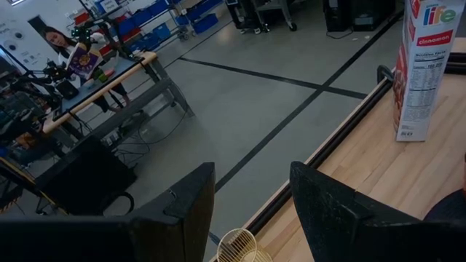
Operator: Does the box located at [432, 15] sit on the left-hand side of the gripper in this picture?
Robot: Nope
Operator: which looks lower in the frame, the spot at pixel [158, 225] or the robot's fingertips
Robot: The spot at pixel [158, 225]
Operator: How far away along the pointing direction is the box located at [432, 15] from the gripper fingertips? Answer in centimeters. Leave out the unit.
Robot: 31.0
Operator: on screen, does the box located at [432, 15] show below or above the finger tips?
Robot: Above
